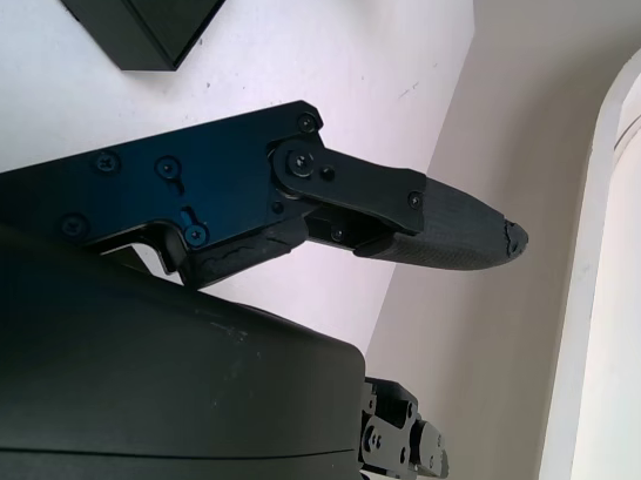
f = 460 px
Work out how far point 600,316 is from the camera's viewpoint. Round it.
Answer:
Roughly 0.88 metres.
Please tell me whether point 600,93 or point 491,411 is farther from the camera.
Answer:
Point 600,93.
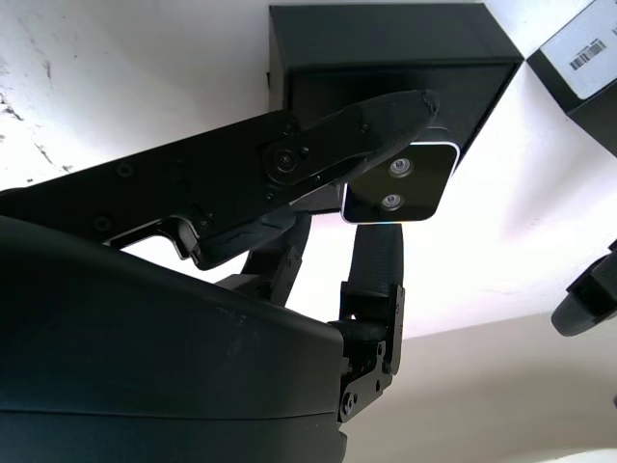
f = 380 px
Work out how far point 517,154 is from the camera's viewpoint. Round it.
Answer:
Roughly 0.25 metres.
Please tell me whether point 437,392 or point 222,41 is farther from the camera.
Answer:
Point 437,392.
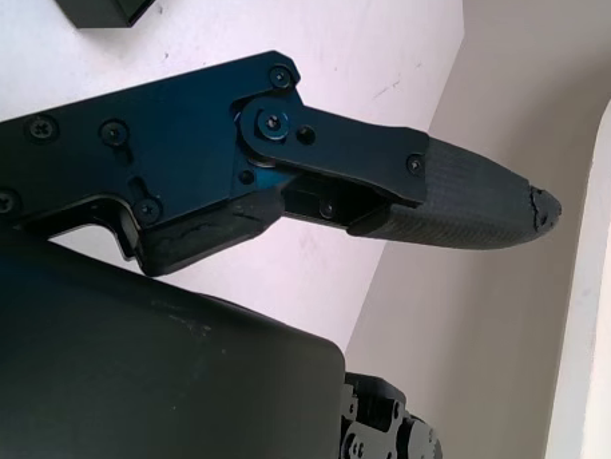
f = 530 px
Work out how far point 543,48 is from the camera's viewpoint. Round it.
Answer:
Roughly 1.26 metres.
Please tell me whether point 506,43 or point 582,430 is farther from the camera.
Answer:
Point 506,43.
